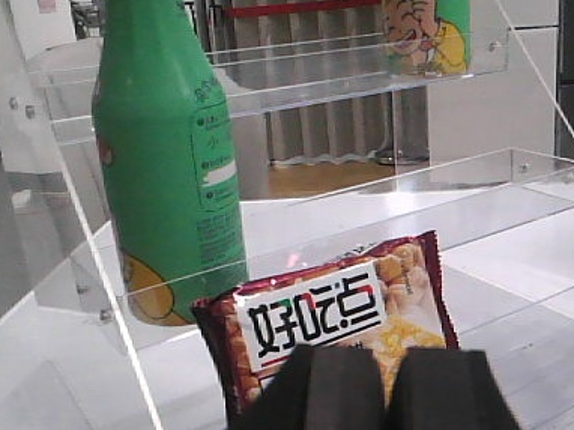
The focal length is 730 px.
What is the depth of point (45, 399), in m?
0.518
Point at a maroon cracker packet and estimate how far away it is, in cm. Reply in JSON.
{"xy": [331, 328], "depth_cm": 37.2}
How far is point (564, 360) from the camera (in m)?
0.524
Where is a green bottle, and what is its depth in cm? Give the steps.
Pixel: (166, 148)
Edges: (92, 123), (226, 98)
Span in pixels = √((226 - 92)² + (123 - 98)²) = 136 px
True span ≈ 6.5 cm
Distance from the camera = focal length · true span / span in pixels = 730 · 6.5 / 136 = 34.9 cm
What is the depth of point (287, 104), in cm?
48.3
